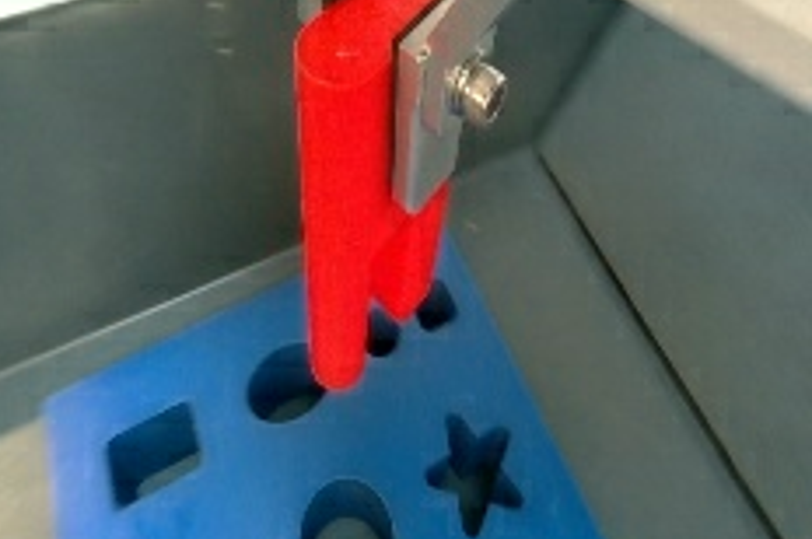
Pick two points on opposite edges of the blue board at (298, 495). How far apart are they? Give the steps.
Physical size ≈ 23.6 cm
Edge pixels: (58, 515), (564, 474)
Apparent size = √((564 − 58)² + (515 − 474)²) = 508 px
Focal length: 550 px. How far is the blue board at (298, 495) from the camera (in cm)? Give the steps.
Distance from the camera = focal length × physical size / apparent size = 550 × 23.6 / 508 = 25.6 cm
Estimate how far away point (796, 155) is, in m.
0.295
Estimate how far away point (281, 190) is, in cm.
35.6
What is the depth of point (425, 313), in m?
0.327
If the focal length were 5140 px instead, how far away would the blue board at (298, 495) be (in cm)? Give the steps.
Distance from the camera = focal length × physical size / apparent size = 5140 × 23.6 / 508 = 238.8 cm
